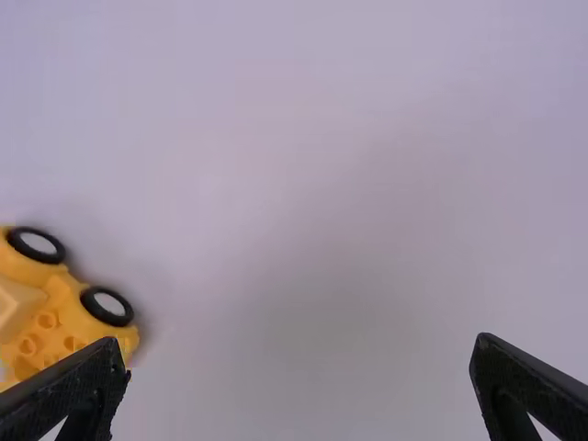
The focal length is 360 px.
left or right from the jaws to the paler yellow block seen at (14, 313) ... Left
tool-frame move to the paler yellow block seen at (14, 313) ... 4.9 inches to the left, then 1.2 inches down, then 2.1 inches forward
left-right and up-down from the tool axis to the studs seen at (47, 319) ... 4.8 inches to the left, then 1.7 inches down
